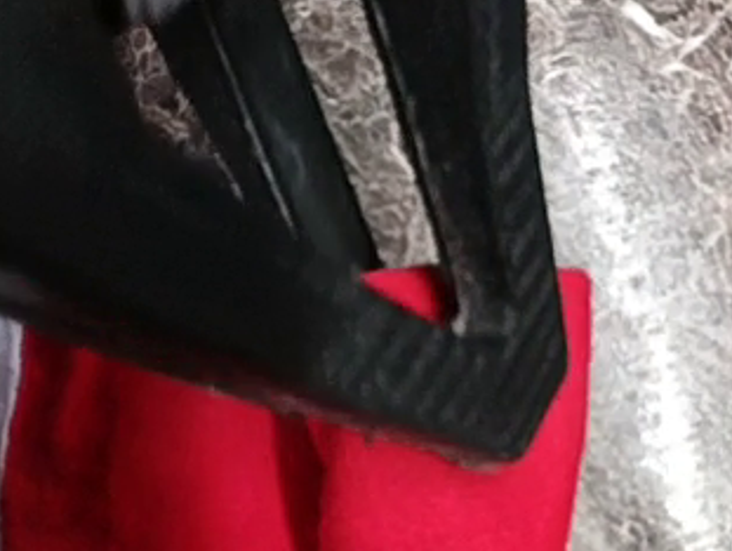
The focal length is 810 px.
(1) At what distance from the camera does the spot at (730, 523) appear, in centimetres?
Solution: 10.7 cm
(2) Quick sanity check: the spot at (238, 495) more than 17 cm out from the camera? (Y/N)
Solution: N
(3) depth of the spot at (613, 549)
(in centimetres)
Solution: 10.7 cm
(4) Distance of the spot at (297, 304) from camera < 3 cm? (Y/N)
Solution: N
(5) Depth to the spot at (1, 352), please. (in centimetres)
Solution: 11.4 cm
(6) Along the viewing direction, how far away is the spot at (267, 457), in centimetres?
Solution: 10.6 cm
